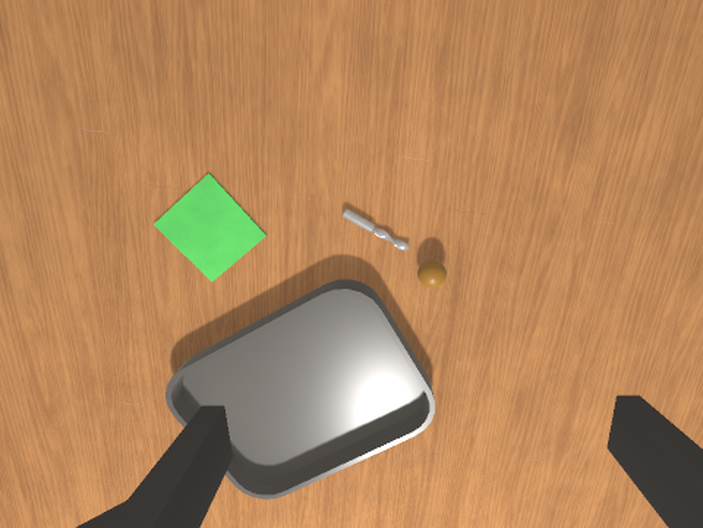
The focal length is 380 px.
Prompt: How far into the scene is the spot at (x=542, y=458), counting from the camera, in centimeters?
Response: About 45.8cm.

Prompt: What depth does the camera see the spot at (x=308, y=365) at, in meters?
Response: About 0.437m.

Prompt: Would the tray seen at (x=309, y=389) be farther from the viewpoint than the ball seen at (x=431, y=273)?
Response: Yes.

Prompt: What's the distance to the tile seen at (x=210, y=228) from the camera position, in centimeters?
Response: About 39.7cm.

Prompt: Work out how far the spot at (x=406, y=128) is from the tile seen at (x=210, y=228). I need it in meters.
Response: About 0.219m.

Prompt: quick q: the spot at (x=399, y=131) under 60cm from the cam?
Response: Yes.

